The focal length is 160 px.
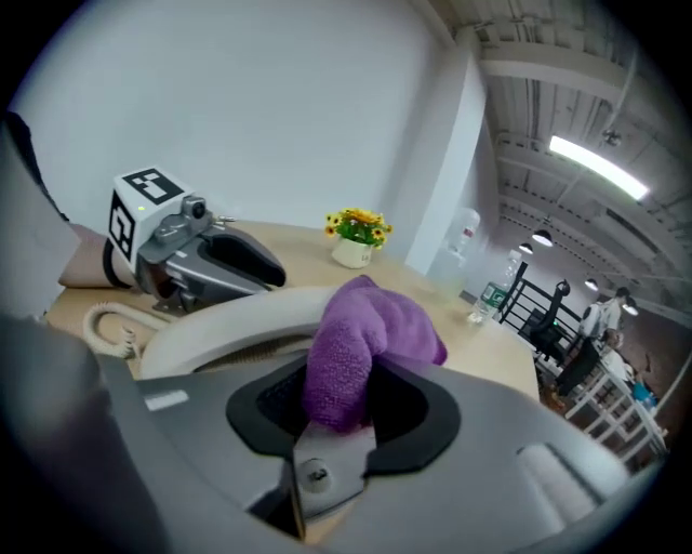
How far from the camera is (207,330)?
3.48 inches

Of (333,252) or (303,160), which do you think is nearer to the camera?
(333,252)

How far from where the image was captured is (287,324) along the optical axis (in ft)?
0.35

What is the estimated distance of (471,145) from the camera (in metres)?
0.96

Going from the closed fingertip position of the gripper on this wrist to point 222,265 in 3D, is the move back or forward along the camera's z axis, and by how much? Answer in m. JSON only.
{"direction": "forward", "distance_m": 0.021}

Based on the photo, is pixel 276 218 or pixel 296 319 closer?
pixel 296 319

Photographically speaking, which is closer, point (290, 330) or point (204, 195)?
point (290, 330)

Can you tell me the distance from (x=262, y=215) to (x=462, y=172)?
1.49 m

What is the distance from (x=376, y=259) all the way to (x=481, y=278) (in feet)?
18.79

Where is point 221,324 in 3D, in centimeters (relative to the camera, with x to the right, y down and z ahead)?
(-8.8, 3.6, 9.4)

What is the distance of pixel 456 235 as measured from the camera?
145.8cm

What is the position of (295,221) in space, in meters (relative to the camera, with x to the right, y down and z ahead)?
(-0.261, -0.260, 0.784)

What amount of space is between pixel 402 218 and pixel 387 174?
310 mm

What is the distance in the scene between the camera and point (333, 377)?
0.229ft

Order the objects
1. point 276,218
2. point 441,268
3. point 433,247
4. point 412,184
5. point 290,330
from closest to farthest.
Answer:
point 290,330 → point 276,218 → point 412,184 → point 433,247 → point 441,268

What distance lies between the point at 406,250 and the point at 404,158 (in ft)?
2.15

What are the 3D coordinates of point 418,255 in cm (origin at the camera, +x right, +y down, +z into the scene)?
(55.0, -12.9, 119.1)

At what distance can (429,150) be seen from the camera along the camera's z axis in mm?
876

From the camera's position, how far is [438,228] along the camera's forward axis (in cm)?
119.7

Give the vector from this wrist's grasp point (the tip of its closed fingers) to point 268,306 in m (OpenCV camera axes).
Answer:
(-0.052, -0.027, 0.008)

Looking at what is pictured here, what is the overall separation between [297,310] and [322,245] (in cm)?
50.6

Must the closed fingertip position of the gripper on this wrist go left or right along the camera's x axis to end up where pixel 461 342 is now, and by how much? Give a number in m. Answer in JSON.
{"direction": "right", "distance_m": 0.252}

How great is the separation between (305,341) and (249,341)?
0.153 feet

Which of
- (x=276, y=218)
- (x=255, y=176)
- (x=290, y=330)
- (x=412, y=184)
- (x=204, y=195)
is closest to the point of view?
(x=290, y=330)

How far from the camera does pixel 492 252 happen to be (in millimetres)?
4132

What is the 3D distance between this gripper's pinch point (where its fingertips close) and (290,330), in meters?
0.04

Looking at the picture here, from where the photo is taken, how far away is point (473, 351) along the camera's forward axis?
0.902 feet
